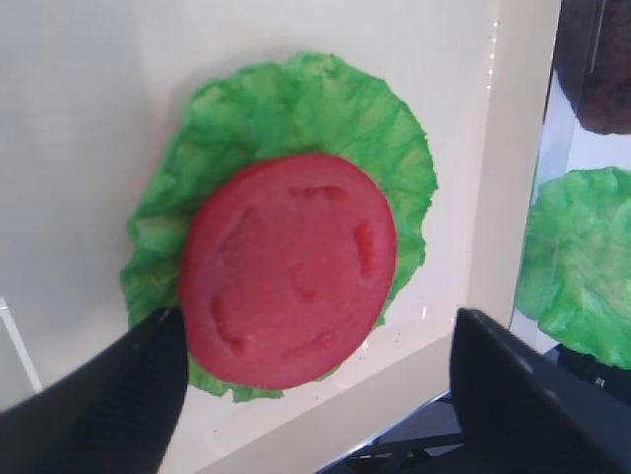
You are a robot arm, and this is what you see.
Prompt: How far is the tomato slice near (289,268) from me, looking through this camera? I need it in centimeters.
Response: 15.4 cm

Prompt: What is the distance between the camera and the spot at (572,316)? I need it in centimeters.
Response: 29.7 cm

